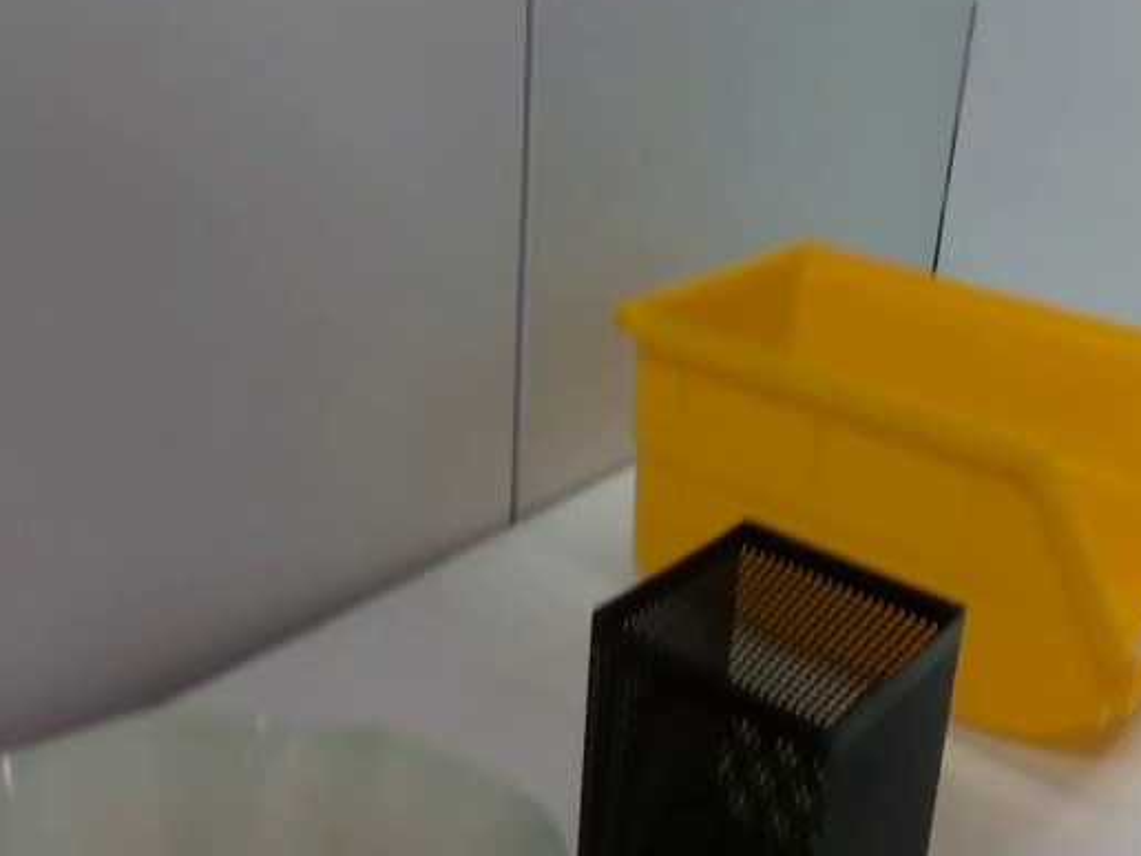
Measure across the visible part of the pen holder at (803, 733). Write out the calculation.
Actual span ~ 9.5 cm
Edges: (590, 685), (950, 705)
Apparent span = sqrt((950 - 590)**2 + (705 - 685)**2) = 361 px
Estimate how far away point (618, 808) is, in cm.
34.6
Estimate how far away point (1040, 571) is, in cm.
44.9
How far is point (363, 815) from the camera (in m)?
0.364
